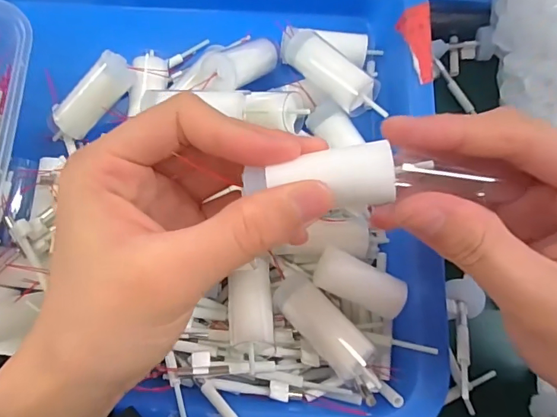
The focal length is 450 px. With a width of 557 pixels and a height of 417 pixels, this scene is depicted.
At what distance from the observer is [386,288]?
215 mm

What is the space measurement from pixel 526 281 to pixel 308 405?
0.11 meters

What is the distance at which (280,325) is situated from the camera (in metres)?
0.22

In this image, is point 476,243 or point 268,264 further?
point 268,264

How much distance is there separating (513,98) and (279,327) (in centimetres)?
18.1

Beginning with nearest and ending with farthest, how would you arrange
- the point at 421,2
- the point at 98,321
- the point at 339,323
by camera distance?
the point at 98,321, the point at 339,323, the point at 421,2

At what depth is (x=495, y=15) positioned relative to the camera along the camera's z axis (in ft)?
0.89

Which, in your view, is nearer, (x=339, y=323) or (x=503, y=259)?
(x=503, y=259)

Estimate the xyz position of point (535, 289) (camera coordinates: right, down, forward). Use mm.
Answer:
(78, 25, 144)

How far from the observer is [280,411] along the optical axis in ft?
0.65

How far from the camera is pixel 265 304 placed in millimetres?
209

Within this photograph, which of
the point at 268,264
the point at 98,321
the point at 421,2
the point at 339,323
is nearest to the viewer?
the point at 98,321

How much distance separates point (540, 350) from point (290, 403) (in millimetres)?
102

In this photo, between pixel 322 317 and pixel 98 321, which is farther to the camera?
pixel 322 317

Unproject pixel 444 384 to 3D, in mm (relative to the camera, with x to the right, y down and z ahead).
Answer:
(72, 76, 202)

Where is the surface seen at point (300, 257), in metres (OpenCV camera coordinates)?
(0.011, 0.025, 0.234)

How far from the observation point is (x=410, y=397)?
20.0 cm

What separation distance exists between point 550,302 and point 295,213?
0.270 feet

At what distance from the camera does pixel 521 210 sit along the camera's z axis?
0.18 m

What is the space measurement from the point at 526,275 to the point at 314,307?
0.09 metres

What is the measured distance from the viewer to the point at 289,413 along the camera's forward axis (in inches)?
7.82

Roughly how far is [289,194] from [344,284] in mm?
92

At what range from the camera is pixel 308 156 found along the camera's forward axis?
0.15 meters
